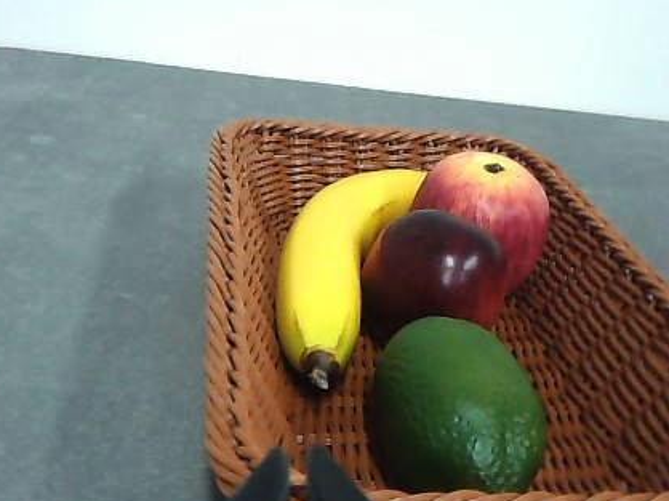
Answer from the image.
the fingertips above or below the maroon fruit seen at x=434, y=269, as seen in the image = below
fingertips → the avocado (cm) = 12.9
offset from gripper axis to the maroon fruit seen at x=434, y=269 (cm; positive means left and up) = -5.5, -2.4
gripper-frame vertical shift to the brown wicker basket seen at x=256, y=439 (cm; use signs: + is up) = -4.2
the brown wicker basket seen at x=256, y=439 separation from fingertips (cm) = 8.8
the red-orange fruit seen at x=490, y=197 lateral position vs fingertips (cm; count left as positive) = -8.7
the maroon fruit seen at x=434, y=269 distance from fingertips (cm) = 18.7
